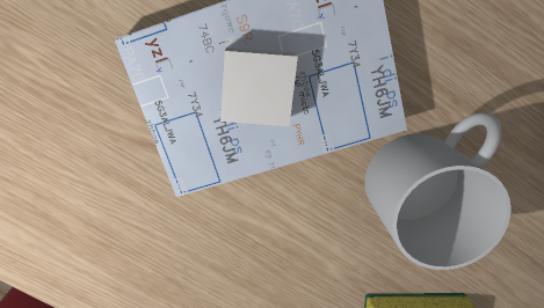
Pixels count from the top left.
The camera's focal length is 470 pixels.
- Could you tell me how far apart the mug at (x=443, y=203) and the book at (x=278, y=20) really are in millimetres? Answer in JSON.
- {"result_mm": 234}
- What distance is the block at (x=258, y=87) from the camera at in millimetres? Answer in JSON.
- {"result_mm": 355}
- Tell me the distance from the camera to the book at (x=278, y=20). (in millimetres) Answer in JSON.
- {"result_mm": 370}
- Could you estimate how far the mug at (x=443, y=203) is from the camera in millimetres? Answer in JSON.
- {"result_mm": 457}
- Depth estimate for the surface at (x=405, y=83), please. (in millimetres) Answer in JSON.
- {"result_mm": 426}
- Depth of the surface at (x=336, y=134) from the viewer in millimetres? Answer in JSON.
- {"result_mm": 399}
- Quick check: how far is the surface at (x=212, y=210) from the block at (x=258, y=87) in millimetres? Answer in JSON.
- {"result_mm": 149}
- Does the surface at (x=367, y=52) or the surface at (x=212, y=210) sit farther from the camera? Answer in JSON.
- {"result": "surface at (x=212, y=210)"}
